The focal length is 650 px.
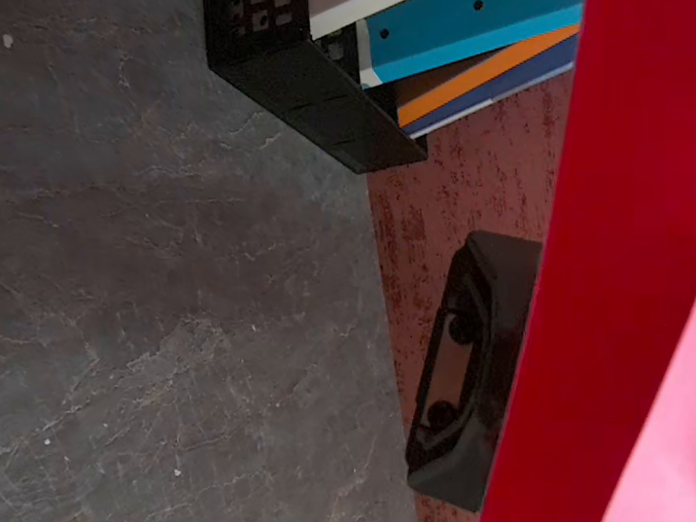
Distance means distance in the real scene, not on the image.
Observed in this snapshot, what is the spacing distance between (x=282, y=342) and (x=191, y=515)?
6.82 inches

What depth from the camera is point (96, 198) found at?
454 millimetres

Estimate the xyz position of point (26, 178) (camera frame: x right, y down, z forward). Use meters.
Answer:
(-0.165, -0.036, 0.415)

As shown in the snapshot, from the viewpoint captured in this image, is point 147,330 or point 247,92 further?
point 247,92

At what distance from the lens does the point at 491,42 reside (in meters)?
0.578

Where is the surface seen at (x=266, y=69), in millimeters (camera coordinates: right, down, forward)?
(-56, -137, 584)

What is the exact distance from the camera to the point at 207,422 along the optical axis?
0.493 metres

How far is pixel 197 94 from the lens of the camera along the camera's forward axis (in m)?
0.566

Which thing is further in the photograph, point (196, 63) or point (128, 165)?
point (196, 63)

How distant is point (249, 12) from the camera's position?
580 mm

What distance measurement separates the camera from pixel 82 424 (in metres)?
0.405

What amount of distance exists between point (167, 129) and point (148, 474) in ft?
0.747

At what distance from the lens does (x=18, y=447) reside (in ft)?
1.214

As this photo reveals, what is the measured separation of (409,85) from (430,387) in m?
0.547

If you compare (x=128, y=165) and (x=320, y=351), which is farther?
(x=320, y=351)

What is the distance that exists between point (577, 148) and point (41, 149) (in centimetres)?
39.9

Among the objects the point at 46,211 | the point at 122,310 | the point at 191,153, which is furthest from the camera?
the point at 191,153

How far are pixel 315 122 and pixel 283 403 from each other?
25.3cm

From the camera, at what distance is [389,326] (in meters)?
0.804

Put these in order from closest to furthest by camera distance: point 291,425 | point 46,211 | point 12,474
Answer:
1. point 12,474
2. point 46,211
3. point 291,425

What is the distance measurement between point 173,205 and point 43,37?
0.378 ft

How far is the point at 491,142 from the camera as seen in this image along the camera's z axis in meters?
0.817

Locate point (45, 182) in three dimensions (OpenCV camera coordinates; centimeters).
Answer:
(-16.0, -3.5, 42.5)
